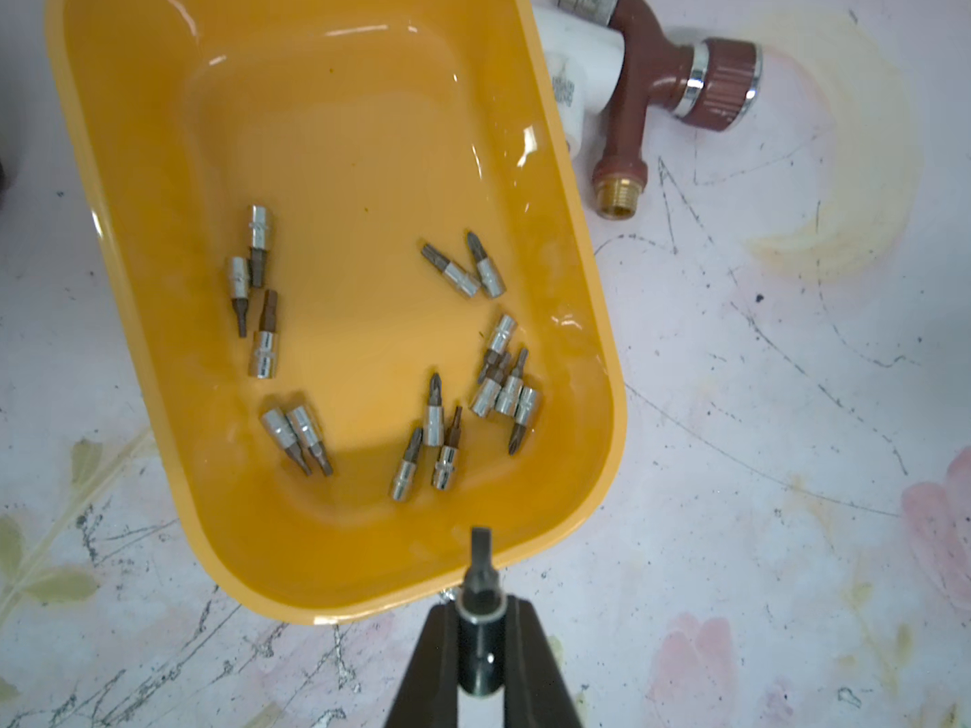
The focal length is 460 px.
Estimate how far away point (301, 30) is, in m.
0.213
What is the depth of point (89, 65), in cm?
15.6
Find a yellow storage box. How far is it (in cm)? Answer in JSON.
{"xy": [328, 148], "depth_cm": 22.1}
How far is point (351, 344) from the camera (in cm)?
22.3
